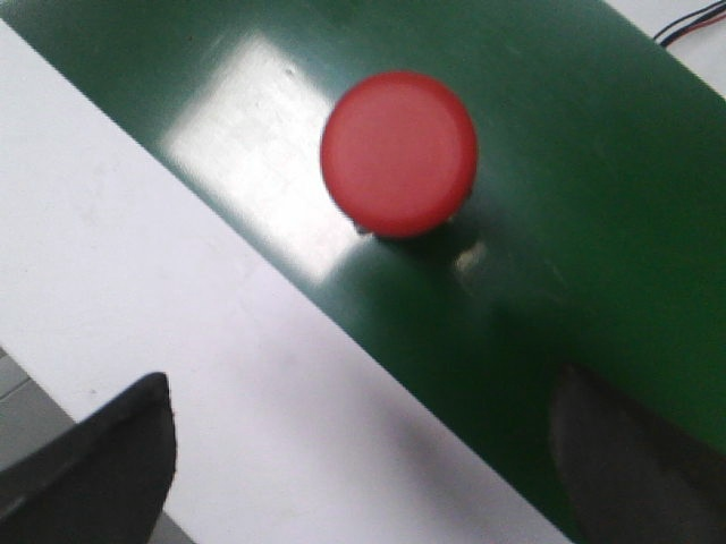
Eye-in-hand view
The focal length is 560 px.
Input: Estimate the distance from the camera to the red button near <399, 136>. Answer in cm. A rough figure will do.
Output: Approximately 10 cm.
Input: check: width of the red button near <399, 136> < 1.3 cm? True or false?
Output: False
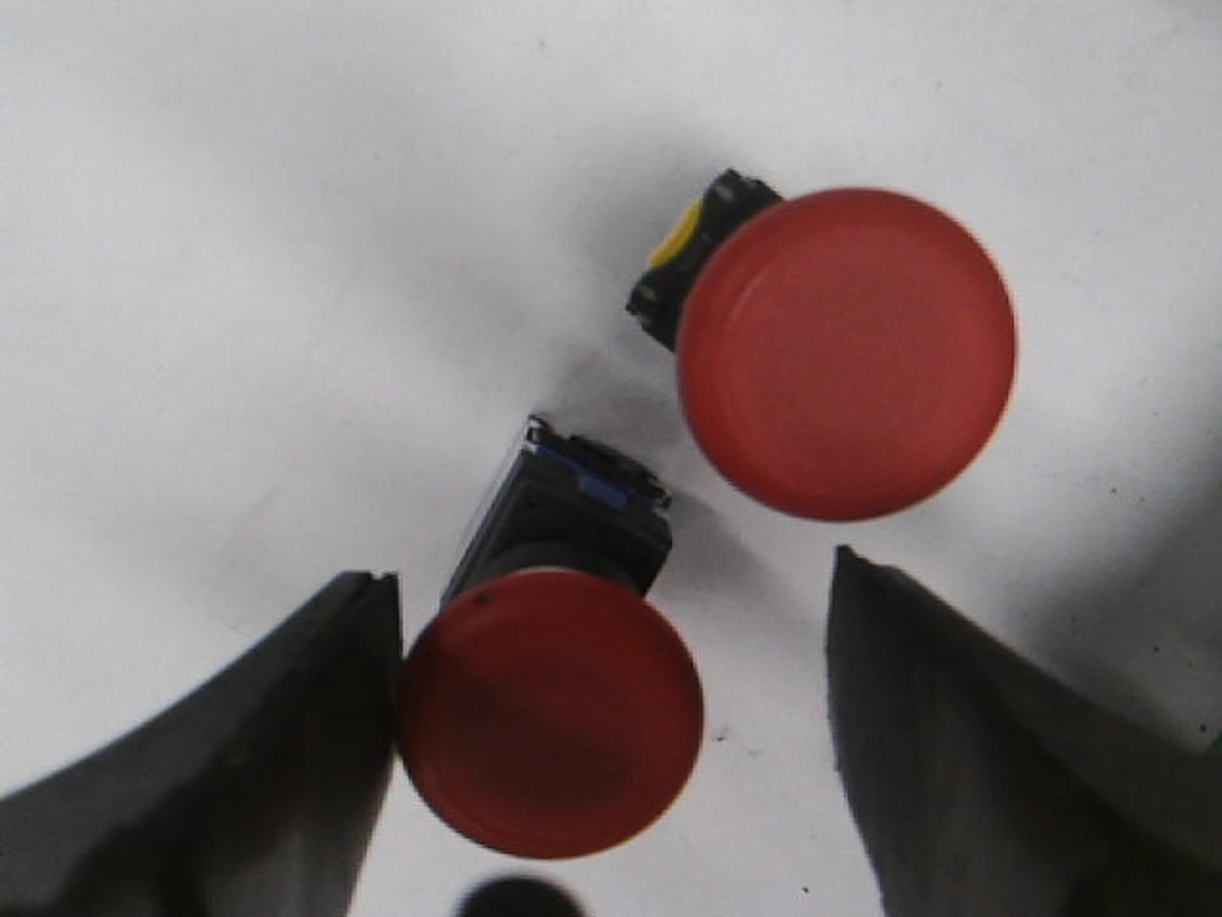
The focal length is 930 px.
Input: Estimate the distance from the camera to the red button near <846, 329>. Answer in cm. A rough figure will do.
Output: Approximately 10 cm.
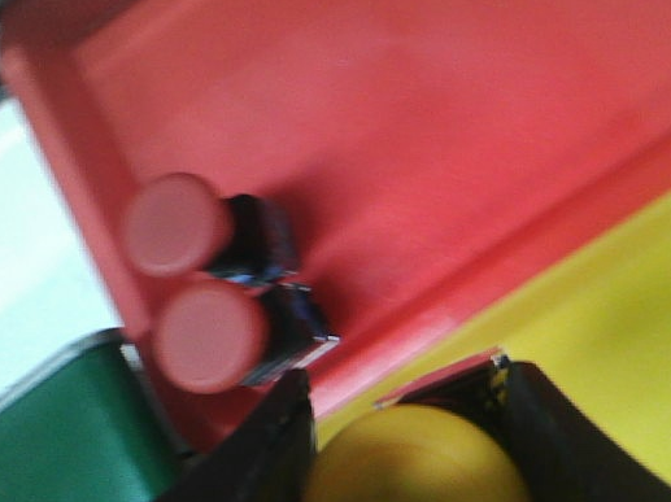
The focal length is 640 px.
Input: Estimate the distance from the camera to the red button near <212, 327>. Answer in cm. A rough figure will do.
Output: Approximately 22 cm.
